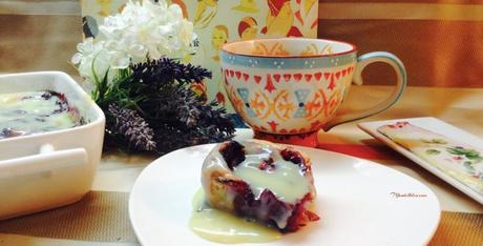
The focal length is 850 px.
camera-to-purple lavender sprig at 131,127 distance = 663mm
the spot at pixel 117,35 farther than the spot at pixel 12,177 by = 163mm
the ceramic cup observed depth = 645mm
